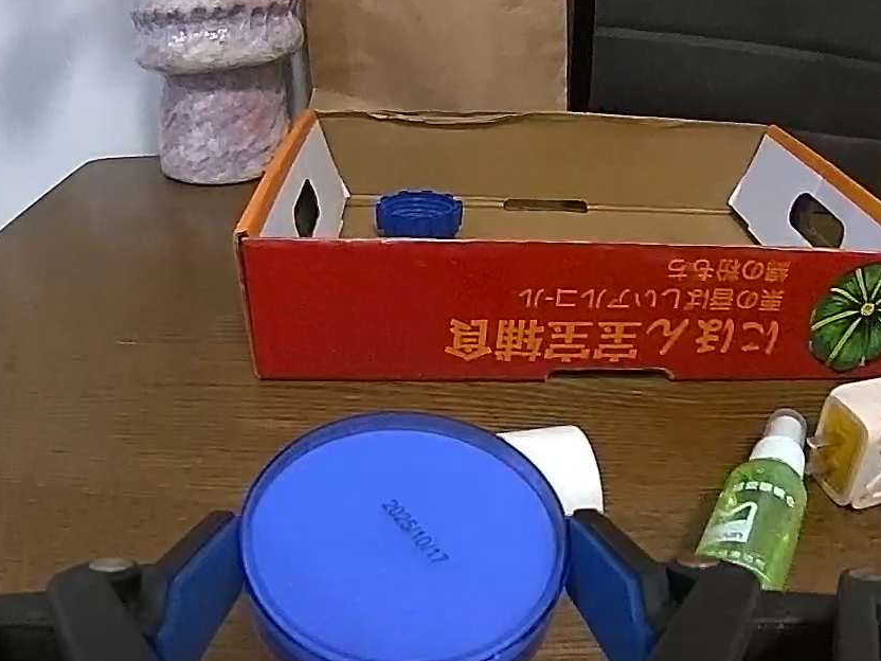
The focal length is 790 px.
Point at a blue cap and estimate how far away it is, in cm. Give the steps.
Position in the image: (416, 211)
Endpoints: (374, 215), (463, 215)
Span in the image = 463 - 374 = 89 px
Actual span ≈ 5.5 cm
Distance = focal length * actual span / span in the image = 790 * 5.5 / 89 = 48.8 cm
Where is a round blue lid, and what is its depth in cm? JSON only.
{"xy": [399, 553], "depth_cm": 14.5}
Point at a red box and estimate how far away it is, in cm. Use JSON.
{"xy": [517, 315], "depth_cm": 33.8}
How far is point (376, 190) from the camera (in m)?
0.549
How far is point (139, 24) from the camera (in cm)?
54.5
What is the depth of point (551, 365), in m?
0.352
